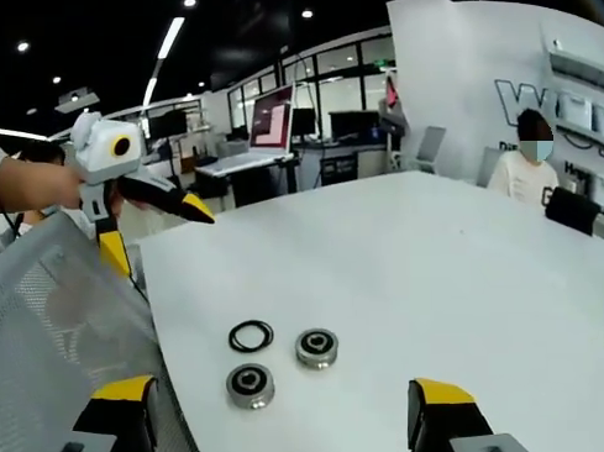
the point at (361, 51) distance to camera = 278.7cm
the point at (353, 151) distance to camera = 213.7cm
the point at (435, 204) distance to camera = 67.7cm
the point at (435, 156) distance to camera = 187.2cm
